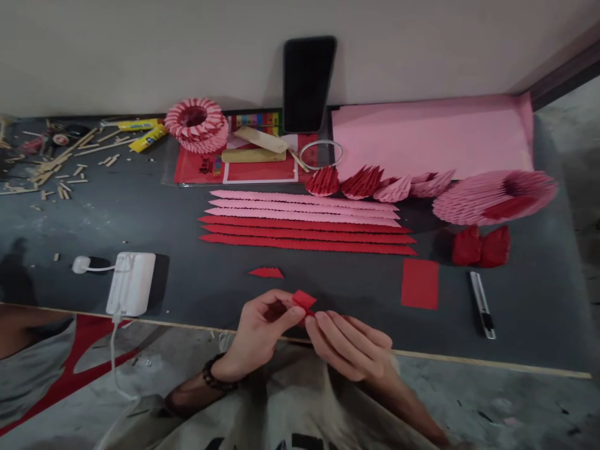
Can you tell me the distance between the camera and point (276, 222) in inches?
14.86

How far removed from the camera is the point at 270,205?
1.256ft

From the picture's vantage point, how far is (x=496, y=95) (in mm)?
457

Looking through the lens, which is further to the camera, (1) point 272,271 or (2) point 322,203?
(2) point 322,203

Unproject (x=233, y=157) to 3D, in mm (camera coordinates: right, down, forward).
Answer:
(-141, -188, 400)

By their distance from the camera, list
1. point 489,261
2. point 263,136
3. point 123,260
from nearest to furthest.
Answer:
1. point 123,260
2. point 489,261
3. point 263,136

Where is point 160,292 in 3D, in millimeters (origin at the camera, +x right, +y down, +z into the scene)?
(-272, 176, 338)

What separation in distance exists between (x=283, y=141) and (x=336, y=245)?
290 millimetres

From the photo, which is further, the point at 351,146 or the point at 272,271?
the point at 351,146

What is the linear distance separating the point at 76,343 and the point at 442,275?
1.182m

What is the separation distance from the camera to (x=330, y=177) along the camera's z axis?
31.7cm

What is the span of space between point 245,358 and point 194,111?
1.841 feet

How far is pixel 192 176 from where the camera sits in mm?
389

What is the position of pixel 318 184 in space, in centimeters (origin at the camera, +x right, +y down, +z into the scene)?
(2.7, -8.6, 33.2)

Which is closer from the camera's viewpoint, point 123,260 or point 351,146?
point 123,260

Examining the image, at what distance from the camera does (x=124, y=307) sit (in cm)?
30.1

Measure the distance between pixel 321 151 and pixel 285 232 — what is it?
23.2cm

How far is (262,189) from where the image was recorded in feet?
1.284

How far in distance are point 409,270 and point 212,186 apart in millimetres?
417

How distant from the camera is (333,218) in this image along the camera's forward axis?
382mm

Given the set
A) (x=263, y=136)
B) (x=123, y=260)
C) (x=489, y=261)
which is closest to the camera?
(x=123, y=260)

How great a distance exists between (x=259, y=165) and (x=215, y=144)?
0.106 meters

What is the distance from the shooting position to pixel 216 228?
366mm
